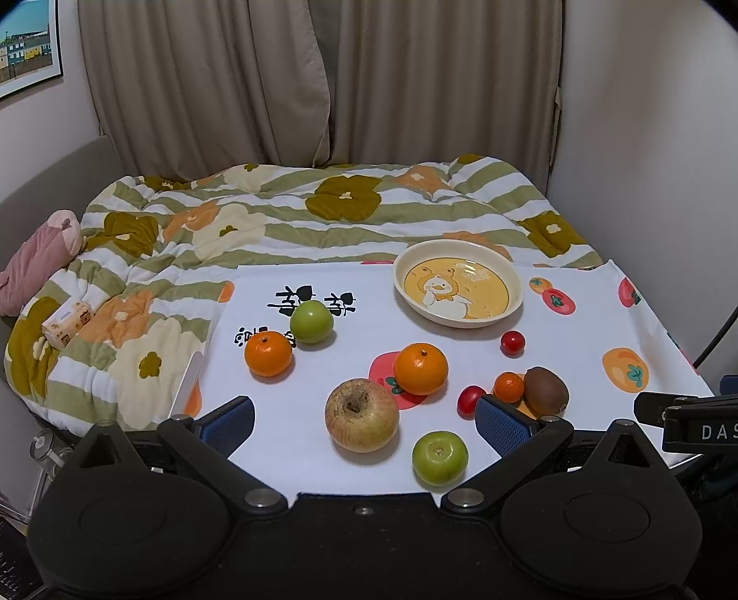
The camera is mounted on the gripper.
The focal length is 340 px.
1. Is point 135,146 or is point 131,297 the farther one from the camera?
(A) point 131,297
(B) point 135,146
B
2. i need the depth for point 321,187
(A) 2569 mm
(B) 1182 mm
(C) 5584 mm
B
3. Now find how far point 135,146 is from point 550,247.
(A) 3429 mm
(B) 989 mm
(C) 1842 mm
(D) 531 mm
C
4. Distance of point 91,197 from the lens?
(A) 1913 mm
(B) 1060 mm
B
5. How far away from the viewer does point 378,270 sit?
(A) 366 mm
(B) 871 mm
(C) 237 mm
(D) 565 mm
D
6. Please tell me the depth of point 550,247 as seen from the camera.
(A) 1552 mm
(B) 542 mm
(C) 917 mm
C
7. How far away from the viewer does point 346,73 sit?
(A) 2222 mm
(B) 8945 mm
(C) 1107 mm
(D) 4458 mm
C
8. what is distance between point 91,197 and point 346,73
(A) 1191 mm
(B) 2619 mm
A
